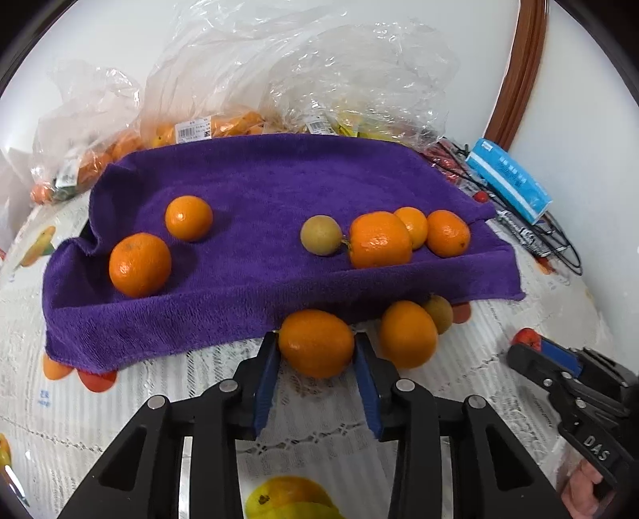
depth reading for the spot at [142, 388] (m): 0.10
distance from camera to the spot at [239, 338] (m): 0.12
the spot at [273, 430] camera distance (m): 0.10
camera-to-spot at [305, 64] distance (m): 0.20
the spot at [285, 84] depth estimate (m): 0.22
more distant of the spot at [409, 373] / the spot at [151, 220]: spot at [151, 220]
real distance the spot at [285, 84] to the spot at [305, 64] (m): 0.03
